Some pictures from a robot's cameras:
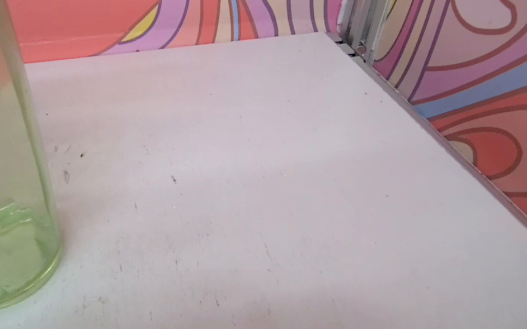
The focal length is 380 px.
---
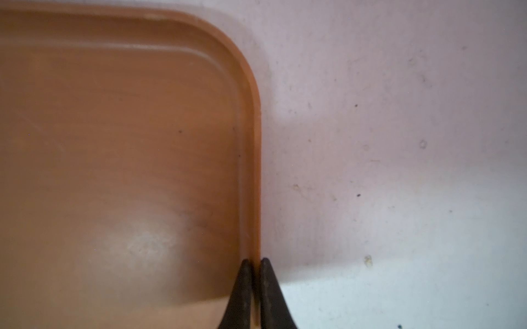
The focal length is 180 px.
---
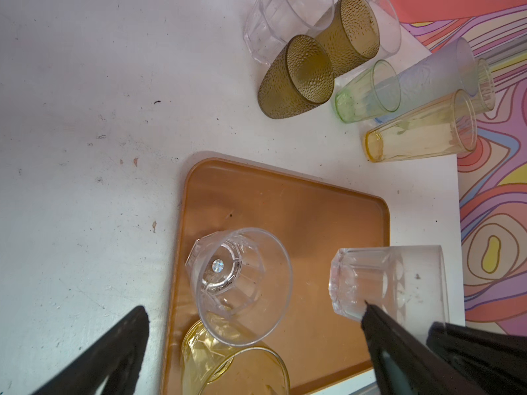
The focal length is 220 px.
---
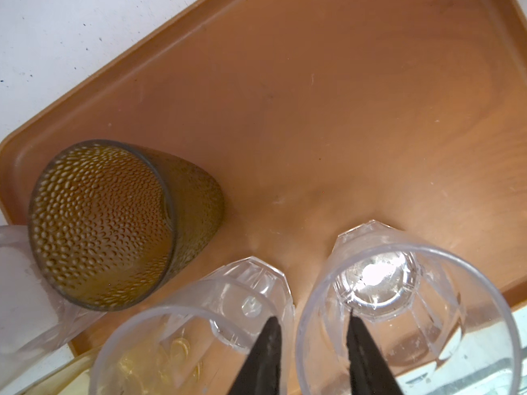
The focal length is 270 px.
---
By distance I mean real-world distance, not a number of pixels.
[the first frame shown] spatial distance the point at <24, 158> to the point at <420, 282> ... 0.206 m.
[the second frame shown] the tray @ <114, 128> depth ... 0.080 m.
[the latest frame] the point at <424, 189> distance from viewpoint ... 0.168 m.
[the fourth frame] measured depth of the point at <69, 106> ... 0.233 m.
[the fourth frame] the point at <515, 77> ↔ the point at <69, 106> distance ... 0.320 m.
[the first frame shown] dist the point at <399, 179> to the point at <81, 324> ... 0.217 m.
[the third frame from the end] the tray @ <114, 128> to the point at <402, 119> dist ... 0.140 m.
